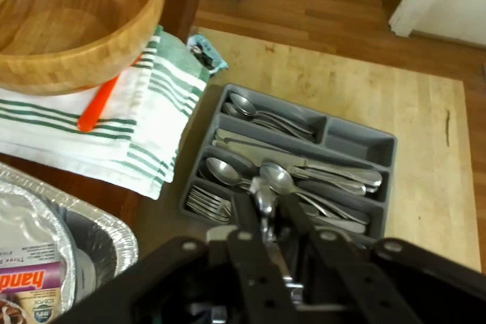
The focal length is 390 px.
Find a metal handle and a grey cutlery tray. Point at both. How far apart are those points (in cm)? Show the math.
Metal handle: pixel (363, 175), depth ≈ 61.9 cm
Grey cutlery tray: pixel (351, 144), depth ≈ 67.7 cm
Difference in the image plane ≈ 5.4 cm
Depth difference = 67.7 - 61.9 = 5.8 cm
Total distance = sqrt(difference in the image plane^2 + depth difference^2) = sqrt(5.4^2 + 5.8^2) = 7.9 cm
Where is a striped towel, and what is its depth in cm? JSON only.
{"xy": [16, 123], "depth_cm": 47.2}
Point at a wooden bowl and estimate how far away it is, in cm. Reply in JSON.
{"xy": [44, 40], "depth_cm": 52.0}
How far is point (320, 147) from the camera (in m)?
0.633
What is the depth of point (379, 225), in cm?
58.9
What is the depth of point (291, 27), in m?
1.975
